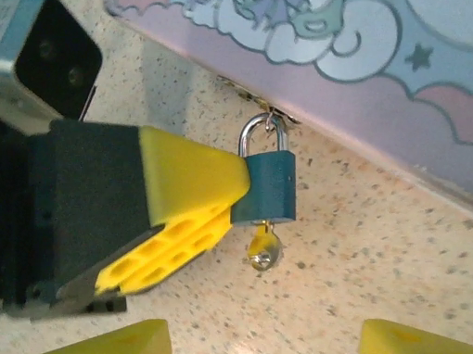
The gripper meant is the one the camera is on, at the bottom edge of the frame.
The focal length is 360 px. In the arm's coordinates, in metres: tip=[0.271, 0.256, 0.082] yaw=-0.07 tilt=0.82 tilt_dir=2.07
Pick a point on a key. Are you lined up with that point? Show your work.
Key: at (262, 246)
Spot straight below the gripper: (349, 313)
Offset right in the image ≈ -0.015 m
Offset up in the image ≈ 0.026 m
Image right, in the arm's axes = (cos(yaw), sin(yaw)) = (cos(-0.07), sin(-0.07)) = (0.998, -0.070)
Image up, in the arm's axes = (-sin(yaw), cos(yaw)) = (0.070, 0.998)
Move = offset right × image right + offset up × image up = -0.015 × (0.998, -0.070) + 0.026 × (0.070, 0.998) = (-0.013, 0.027) m
Goal = tip + move = (0.271, 0.256) + (-0.013, 0.027) = (0.258, 0.283) m
Length of the move = √((-0.013)² + 0.027²) = 0.030 m
Lined up (within 0.02 m)? 0.030 ≥ 0.02, so no
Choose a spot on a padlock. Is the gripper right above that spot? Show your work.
Padlock: at (267, 185)
Spot straight below the gripper: (349, 313)
Offset right in the image ≈ -0.011 m
Offset up in the image ≈ 0.046 m
Image right, in the arm's axes = (cos(yaw), sin(yaw)) = (cos(-0.07), sin(-0.07)) = (0.998, -0.070)
Image up, in the arm's axes = (-sin(yaw), cos(yaw)) = (0.070, 0.998)
Move = offset right × image right + offset up × image up = -0.011 × (0.998, -0.070) + 0.046 × (0.070, 0.998) = (-0.008, 0.047) m
Goal = tip + move = (0.271, 0.256) + (-0.008, 0.047) = (0.263, 0.303) m
Length of the move = √((-0.008)² + 0.047²) = 0.048 m
Lined up (within 0.02 m)? 0.048 ≥ 0.02, so no
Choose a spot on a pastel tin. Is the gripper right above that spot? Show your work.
Pastel tin: at (378, 69)
Spot straight below the gripper: (349, 313)
Offset right in the image ≈ 0.035 m
Offset up in the image ≈ 0.061 m
Image right, in the arm's axes = (cos(yaw), sin(yaw)) = (cos(-0.07), sin(-0.07)) = (0.998, -0.070)
Image up, in the arm's axes = (-sin(yaw), cos(yaw)) = (0.070, 0.998)
Move = offset right × image right + offset up × image up = 0.035 × (0.998, -0.070) + 0.061 × (0.070, 0.998) = (0.039, 0.058) m
Goal = tip + move = (0.271, 0.256) + (0.039, 0.058) = (0.310, 0.314) m
Length of the move = √(0.039² + 0.058²) = 0.070 m
Lined up (within 0.02 m)? 0.070 ≥ 0.02, so no
